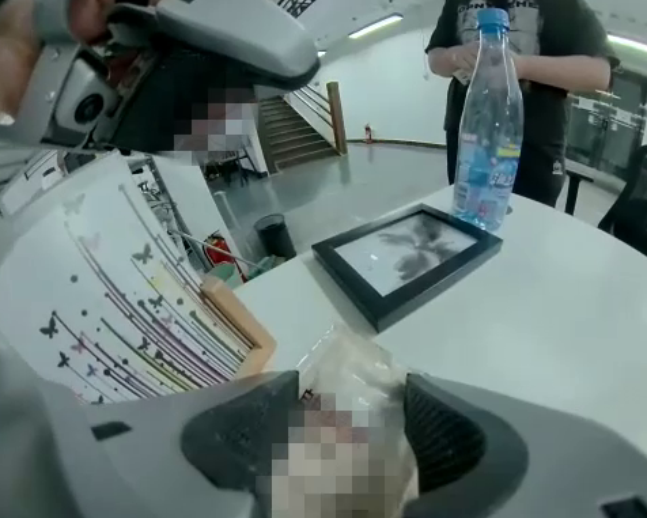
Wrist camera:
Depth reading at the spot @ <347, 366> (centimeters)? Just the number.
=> 10.7
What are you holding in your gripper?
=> A clear plastic packet with pale contents
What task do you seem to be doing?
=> Moving a small packet at a table
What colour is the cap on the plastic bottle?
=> Blue
